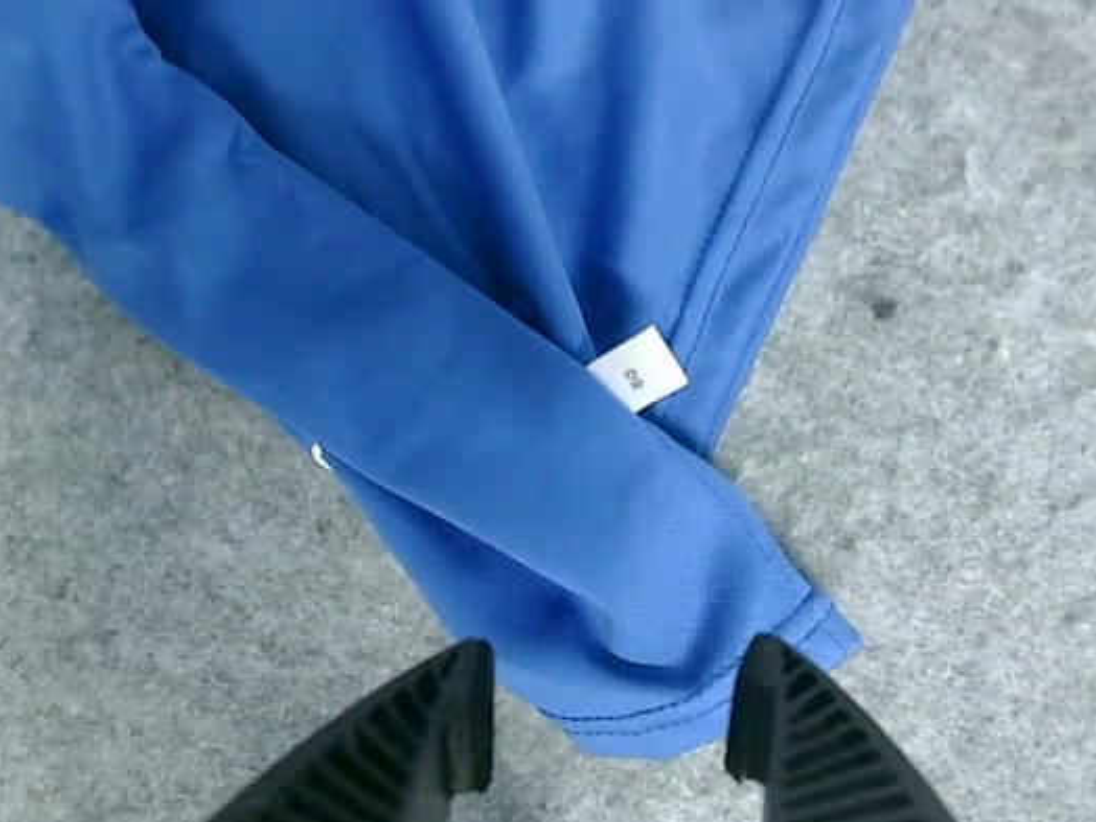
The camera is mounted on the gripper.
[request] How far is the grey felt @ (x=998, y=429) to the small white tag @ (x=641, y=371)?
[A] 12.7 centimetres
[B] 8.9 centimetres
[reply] [B]
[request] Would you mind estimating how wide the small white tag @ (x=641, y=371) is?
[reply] 1.6 centimetres.
